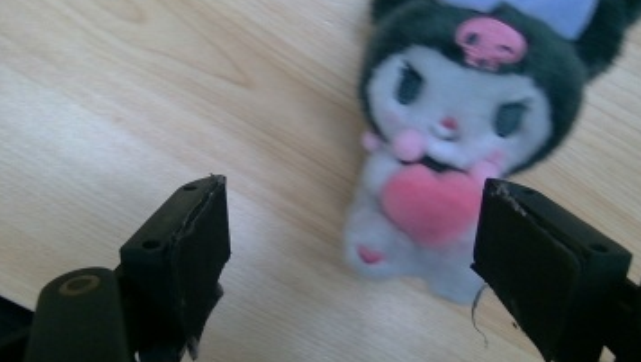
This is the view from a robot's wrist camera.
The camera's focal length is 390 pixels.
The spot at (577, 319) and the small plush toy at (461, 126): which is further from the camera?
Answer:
The small plush toy at (461, 126) is more distant.
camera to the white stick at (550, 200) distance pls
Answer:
I can't spot any white stick.
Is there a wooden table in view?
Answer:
Yes
